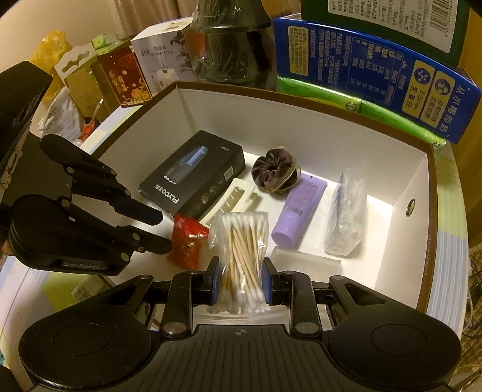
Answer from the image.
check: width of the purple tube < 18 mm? no
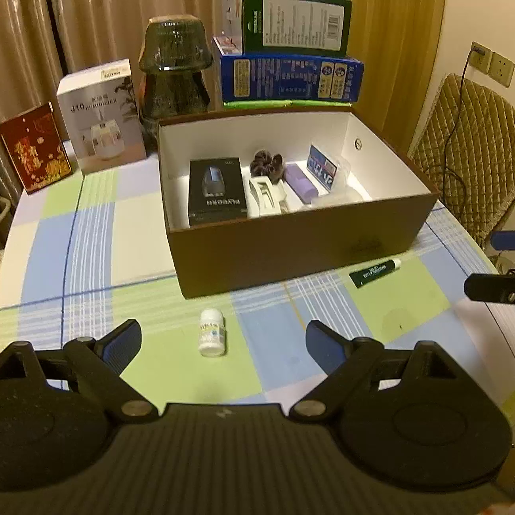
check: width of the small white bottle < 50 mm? yes
